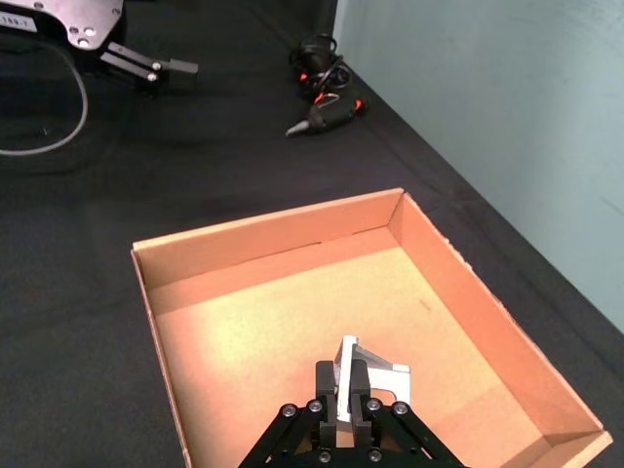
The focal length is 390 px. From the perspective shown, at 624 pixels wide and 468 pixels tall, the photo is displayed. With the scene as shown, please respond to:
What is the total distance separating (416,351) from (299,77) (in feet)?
1.166

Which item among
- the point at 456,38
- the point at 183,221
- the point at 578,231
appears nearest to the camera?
the point at 183,221

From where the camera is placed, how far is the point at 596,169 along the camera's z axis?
1.781 ft

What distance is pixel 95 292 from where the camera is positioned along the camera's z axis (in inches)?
9.35

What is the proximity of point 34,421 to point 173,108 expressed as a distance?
0.293 m

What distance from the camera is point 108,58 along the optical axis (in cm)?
24.8

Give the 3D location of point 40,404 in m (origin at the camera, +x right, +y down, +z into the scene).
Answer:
(-0.137, 0.086, 0.192)

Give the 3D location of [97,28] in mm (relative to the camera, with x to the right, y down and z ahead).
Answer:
(-137, -132, 243)

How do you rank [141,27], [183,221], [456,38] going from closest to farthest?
[183,221], [141,27], [456,38]

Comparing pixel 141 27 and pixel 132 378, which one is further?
pixel 141 27

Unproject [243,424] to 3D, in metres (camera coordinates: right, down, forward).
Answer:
(-0.037, 0.104, 0.208)

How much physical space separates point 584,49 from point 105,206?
0.626 metres

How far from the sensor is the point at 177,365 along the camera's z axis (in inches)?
8.79

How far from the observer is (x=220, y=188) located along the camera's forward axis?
1.062 ft

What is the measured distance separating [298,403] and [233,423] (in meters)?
0.038

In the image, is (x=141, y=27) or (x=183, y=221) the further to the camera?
(x=141, y=27)

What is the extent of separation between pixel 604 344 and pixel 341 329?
0.706 feet

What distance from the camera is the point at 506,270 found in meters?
0.333

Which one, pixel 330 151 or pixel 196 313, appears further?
pixel 330 151

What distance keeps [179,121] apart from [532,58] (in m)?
0.541

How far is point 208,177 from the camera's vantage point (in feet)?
1.079

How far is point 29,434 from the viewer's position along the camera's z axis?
18.3 cm

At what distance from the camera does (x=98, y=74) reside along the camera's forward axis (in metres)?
0.259
